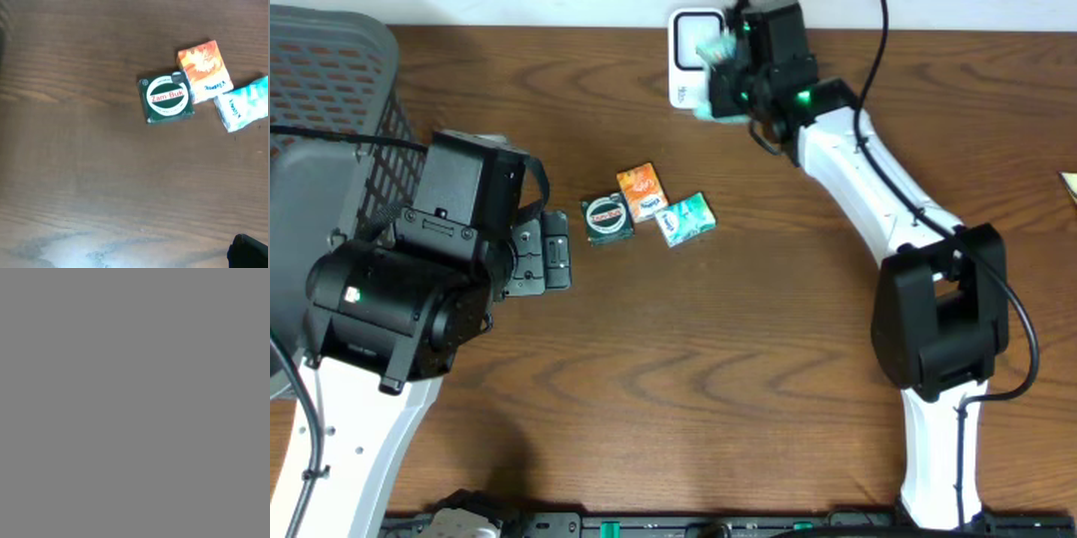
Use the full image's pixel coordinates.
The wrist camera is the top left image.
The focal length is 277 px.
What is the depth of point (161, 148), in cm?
38.8
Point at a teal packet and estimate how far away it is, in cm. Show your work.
Pixel: (250, 102)
Edges: (242, 87), (255, 119)
Size in pixels = sqrt((255 - 242)^2 + (119 - 87)^2) = 35 px
Real size ≈ 4.6 cm
Distance = focal length * real size / size in pixels = 277 * 4.6 / 35 = 36.4 cm
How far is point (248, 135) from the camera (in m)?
0.382
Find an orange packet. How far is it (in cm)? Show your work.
Pixel: (204, 70)
Edges: (194, 46), (214, 97)
Size in pixels = sqrt((214 - 194)^2 + (97 - 46)^2) = 55 px
Real size ≈ 7.5 cm
Distance = focal length * real size / size in pixels = 277 * 7.5 / 55 = 37.8 cm
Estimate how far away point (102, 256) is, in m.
0.376
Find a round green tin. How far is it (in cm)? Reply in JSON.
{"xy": [167, 98], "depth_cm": 37.1}
